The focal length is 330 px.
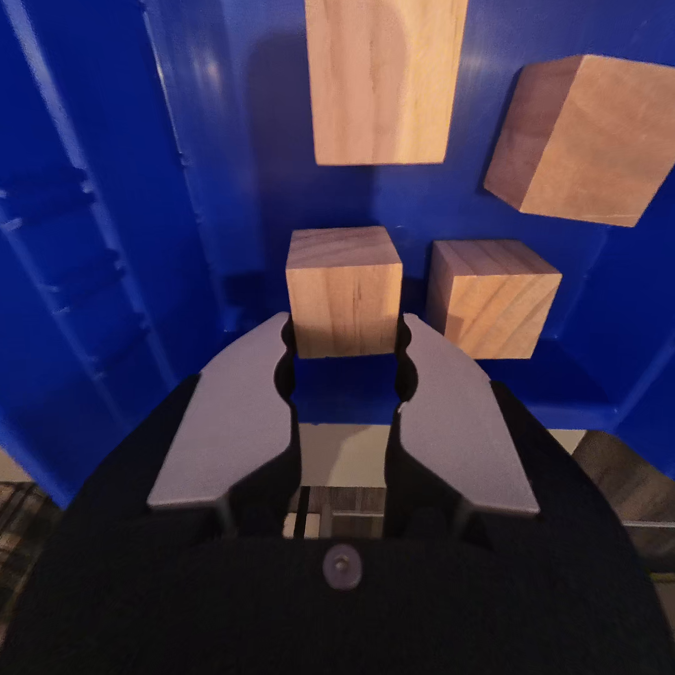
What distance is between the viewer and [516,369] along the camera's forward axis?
159 millimetres

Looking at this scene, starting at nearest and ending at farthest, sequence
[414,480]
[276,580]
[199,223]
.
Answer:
[276,580] → [414,480] → [199,223]

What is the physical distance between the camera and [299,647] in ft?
0.135

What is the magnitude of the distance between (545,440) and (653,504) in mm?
2306

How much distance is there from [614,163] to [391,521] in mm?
371

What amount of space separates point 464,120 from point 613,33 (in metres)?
0.050

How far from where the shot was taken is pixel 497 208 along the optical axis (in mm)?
140

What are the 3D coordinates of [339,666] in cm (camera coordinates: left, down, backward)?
(0.0, 4.0, -4.0)

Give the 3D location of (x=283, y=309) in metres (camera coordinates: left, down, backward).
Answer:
(0.028, -0.015, -0.174)

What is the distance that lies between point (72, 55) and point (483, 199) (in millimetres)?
141

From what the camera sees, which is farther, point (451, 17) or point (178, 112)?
point (178, 112)

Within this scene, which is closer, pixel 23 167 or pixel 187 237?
pixel 23 167

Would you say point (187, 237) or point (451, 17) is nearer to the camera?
point (451, 17)

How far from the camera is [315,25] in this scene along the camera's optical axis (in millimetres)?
80

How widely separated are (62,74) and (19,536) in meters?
0.477

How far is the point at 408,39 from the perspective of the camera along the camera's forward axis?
81 millimetres

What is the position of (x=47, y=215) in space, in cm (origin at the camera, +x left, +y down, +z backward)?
(7.3, -3.1, -8.5)

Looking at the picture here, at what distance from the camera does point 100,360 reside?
10.4cm

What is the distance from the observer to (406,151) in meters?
0.095

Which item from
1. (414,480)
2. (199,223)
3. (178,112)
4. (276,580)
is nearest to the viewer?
(276,580)

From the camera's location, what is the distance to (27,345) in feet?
0.271

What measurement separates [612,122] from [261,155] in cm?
11.6

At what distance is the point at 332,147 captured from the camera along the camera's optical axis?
0.314ft
